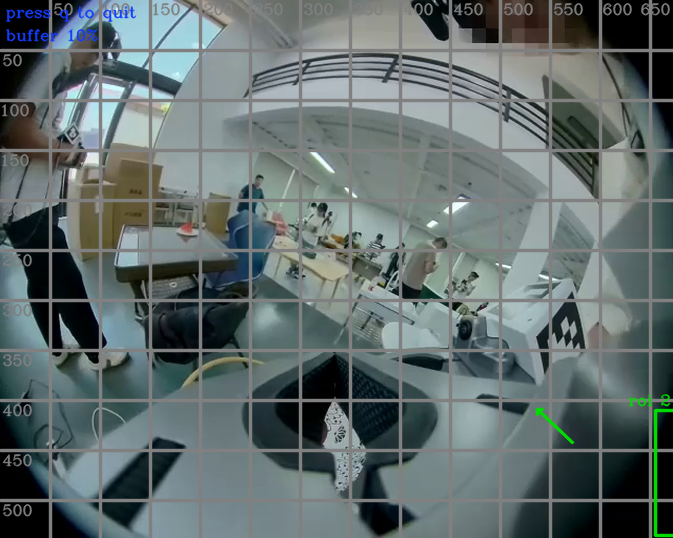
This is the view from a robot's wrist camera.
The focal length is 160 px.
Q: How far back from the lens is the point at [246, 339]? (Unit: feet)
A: 3.7 feet
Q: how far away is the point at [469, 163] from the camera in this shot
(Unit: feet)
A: 5.8 feet
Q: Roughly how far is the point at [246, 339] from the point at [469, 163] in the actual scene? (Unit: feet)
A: 11.9 feet
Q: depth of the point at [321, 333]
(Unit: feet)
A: 5.0 feet
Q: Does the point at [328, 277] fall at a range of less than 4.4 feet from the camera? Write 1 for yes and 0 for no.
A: 0
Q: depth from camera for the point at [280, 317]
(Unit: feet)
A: 5.0 feet
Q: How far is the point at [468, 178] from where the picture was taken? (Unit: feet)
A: 6.9 feet
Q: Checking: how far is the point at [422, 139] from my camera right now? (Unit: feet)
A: 5.8 feet
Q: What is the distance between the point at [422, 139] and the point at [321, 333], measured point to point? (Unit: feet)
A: 9.5 feet
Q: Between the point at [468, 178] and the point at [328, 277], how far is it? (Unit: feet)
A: 9.8 feet
